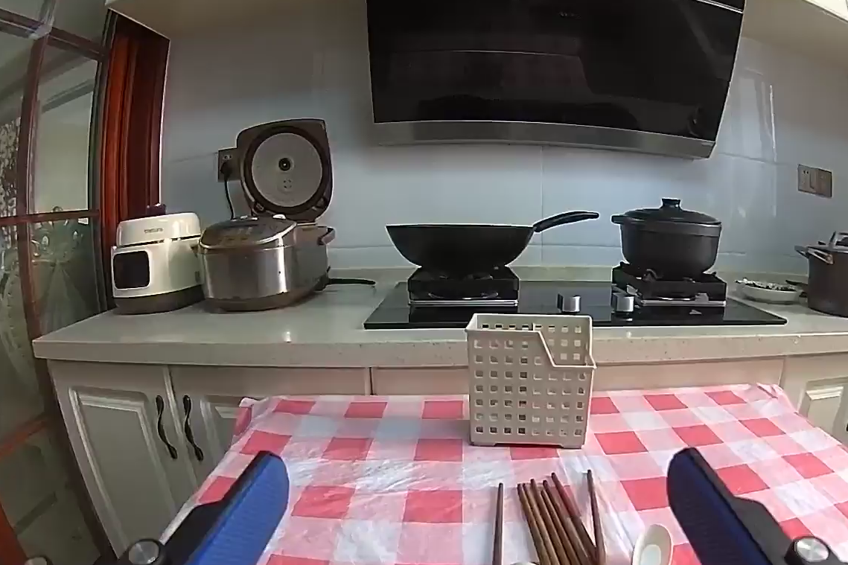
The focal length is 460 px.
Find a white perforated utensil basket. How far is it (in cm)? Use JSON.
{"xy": [531, 368], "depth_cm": 51.8}
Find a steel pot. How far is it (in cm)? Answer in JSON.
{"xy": [842, 271], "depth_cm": 81.2}
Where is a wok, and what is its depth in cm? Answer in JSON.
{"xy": [461, 251], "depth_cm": 85.2}
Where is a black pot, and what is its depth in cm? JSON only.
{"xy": [672, 240], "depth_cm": 86.7}
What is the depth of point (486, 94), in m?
1.00
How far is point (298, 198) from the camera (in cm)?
109.9
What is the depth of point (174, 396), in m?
0.69
